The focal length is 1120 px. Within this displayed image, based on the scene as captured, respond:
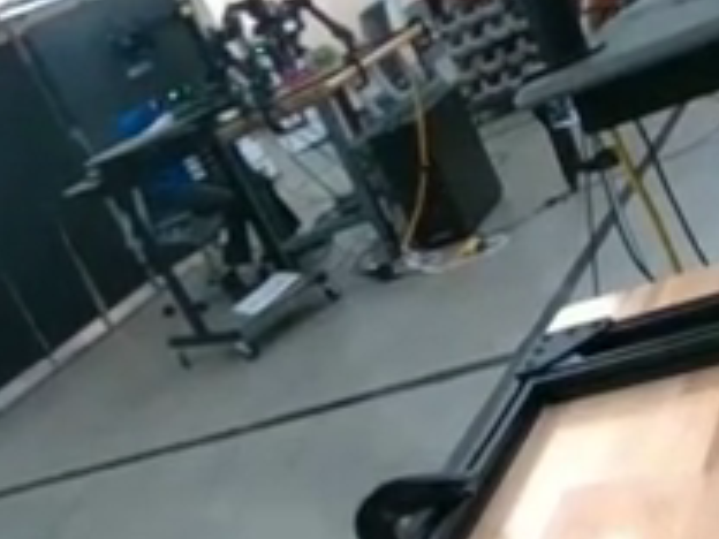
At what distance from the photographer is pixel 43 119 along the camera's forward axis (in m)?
6.18

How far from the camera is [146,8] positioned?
6.19 m

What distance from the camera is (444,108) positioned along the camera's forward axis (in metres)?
5.25

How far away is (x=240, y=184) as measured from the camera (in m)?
5.58

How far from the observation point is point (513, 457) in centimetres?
86.8

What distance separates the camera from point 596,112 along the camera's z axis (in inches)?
45.22
